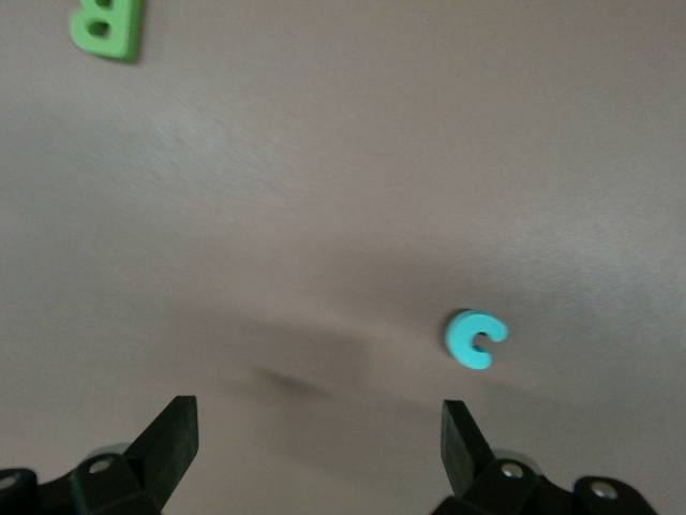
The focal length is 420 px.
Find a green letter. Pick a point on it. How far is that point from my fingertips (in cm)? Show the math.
Where the fingertips would meet: pixel (320, 419), depth ≈ 16.4 cm
Green letter: pixel (105, 26), depth ≈ 17.8 cm
Forward = object depth − fingertip depth = 17.8 − 16.4 = 1.4 cm
Right of the fingertips ≈ -9.4 cm
Down from the fingertips ≈ -16.4 cm
Total distance = √(forward² + right² + down²) = √(1.4² + (-9.4)² + (-16.4)²) = 19.0 cm
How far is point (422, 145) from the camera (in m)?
0.181
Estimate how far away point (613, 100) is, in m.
0.179
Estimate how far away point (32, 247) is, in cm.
18.5
